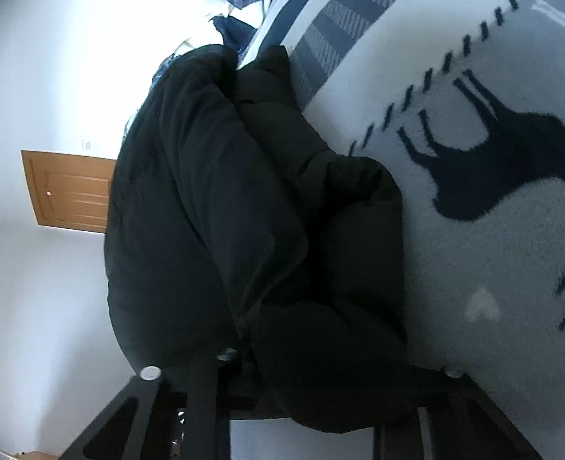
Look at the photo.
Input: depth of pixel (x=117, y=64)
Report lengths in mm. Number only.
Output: 1222
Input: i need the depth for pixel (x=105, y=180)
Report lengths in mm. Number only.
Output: 1911
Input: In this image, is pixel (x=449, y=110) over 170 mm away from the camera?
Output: No.
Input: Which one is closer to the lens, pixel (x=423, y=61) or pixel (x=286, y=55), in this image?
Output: pixel (x=423, y=61)
